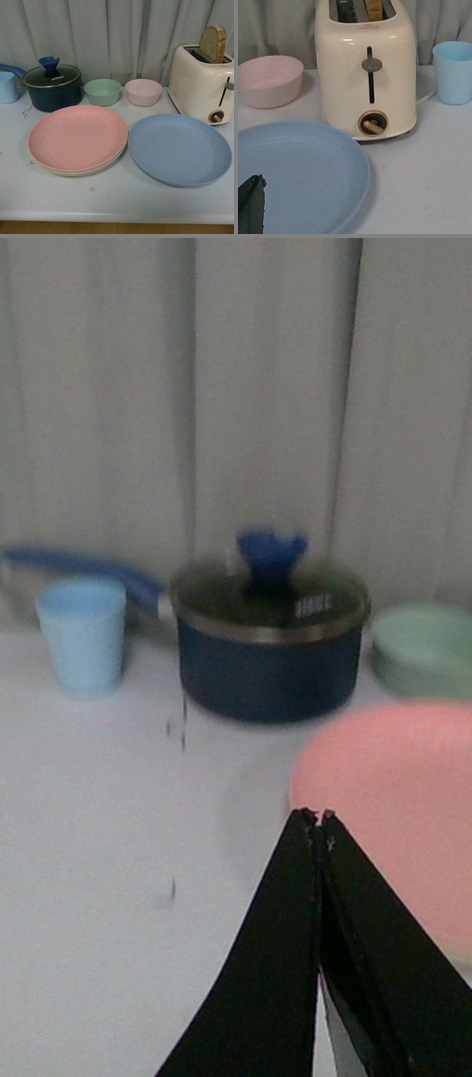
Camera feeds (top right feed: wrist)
checking depth order, the spot at 357,42 or the blue cup at 456,72 nearer the camera?
spot at 357,42
Along the optical axis, what's the offset from the cream toaster at 365,78 to the spot at 247,36? (in m) Digits only.
0.214
What is the true 3D distance from the blue cup at 456,72 to the cream toaster at 365,78? (in m) Digits only.
0.170
Please report the distance between the lens and the spot at 464,215. (in m) Digits only.
0.429
